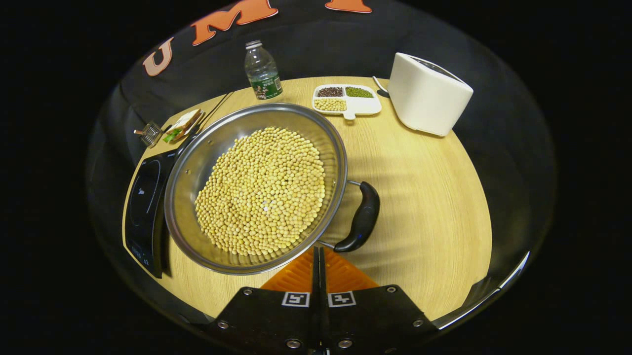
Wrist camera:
What distance is there between the pot at pixel 256,187 and the counter at pixel 424,197? Round it.
25cm

What distance is there between the spot at pixel 218,115 and the spot at pixel 218,252? Round it.
45cm

What distance is there between the spot at pixel 341,134 and the spot at pixel 212,151? Round it.
24cm

What distance is there between the spot at pixel 351,247 and the spot at pixel 386,245? Round it.
6cm

Which is farther away in this picture, the counter at pixel 424,197 or the spot at pixel 218,115?
The spot at pixel 218,115

